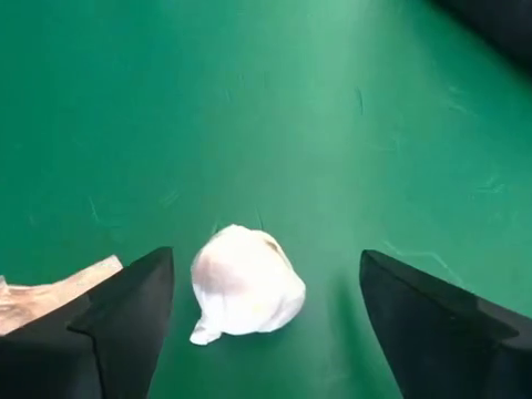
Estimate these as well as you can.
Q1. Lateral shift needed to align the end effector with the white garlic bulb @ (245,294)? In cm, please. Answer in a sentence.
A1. The side offset from the fingertips to the white garlic bulb @ (245,294) works out to 0.8 cm left.

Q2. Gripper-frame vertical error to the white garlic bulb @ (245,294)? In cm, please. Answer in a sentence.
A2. The vertical component of the white garlic bulb @ (245,294)'s offset from the gripper axis, in the wrist image, is 0.5 cm down.

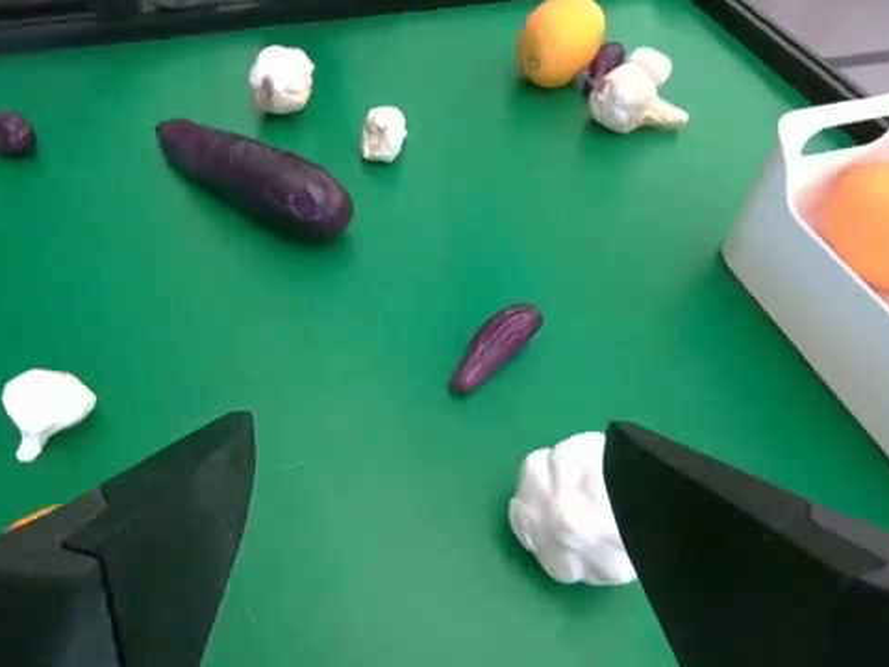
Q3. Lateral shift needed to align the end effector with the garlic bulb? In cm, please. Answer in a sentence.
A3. The side offset from the fingertips to the garlic bulb works out to 5.8 cm right.

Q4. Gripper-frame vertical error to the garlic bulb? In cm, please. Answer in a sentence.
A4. The vertical component of the garlic bulb's offset from the gripper axis, in the wrist image, is 7.8 cm down.

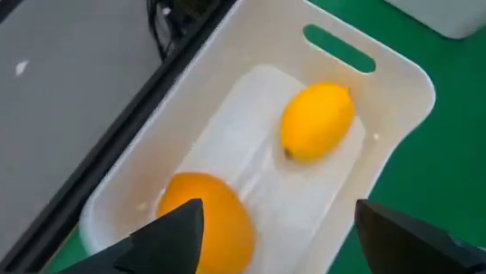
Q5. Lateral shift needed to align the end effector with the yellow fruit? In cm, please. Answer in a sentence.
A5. The side offset from the fingertips to the yellow fruit works out to 3.6 cm right.

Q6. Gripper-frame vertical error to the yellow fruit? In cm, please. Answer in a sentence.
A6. The vertical component of the yellow fruit's offset from the gripper axis, in the wrist image, is 1.4 cm up.

